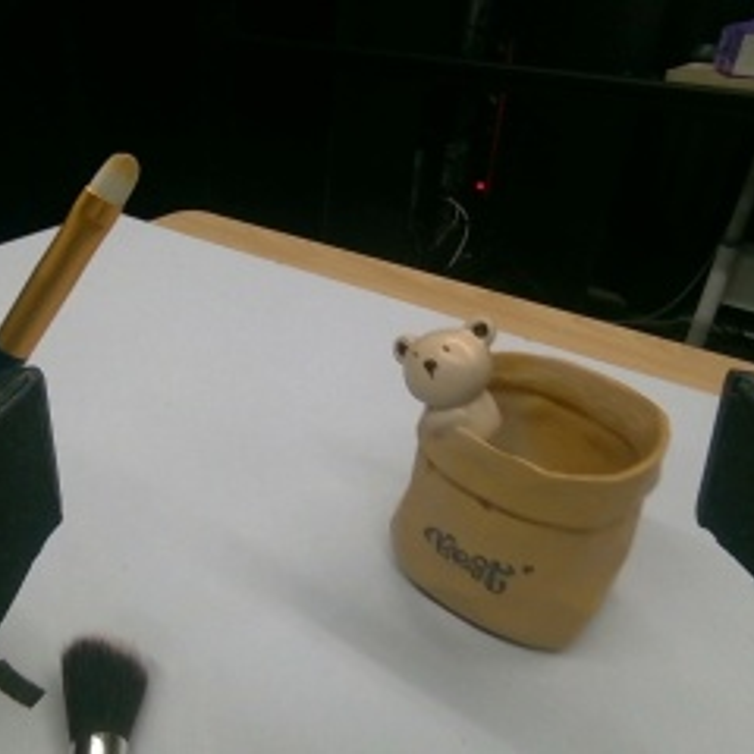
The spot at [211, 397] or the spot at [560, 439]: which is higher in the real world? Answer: The spot at [560, 439].
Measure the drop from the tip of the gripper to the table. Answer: 5.4 inches.
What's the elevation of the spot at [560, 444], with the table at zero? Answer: 1.9 inches.
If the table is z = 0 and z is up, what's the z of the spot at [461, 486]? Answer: 2.4 inches.
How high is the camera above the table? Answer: 7.9 inches.
